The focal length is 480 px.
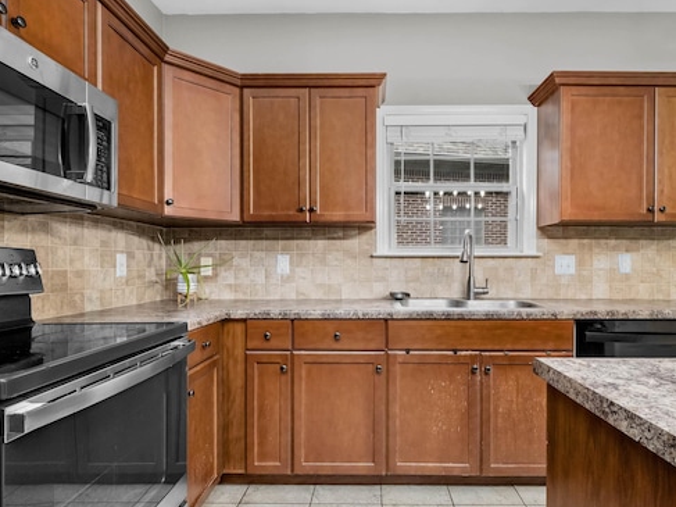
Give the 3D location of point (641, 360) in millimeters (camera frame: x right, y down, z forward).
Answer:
(706, 248, 1050)

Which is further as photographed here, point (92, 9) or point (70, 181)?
point (92, 9)

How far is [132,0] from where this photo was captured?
287 cm

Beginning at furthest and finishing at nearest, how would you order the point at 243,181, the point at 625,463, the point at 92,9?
the point at 243,181
the point at 92,9
the point at 625,463

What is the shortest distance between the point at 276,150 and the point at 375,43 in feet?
3.39

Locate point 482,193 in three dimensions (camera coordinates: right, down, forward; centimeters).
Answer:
(96, -39, 308)

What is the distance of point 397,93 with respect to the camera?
3.07 meters

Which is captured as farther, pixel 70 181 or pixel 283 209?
pixel 283 209

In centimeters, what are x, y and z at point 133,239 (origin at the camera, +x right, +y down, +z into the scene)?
(-114, -8, 278)

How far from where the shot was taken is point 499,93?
3.02m

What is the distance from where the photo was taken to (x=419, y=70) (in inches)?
121

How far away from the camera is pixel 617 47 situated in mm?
2981

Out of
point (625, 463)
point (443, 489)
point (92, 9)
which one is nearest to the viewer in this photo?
point (625, 463)

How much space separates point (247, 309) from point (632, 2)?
2.98 meters

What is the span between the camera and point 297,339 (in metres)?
2.40

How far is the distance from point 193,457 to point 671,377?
1.86 metres

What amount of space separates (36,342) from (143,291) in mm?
1418

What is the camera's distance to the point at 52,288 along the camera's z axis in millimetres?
2102

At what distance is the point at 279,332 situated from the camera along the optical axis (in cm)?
240

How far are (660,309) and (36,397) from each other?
2.53 metres

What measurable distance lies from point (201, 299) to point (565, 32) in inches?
114

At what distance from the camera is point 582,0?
2869 mm

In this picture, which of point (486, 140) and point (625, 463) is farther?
point (486, 140)
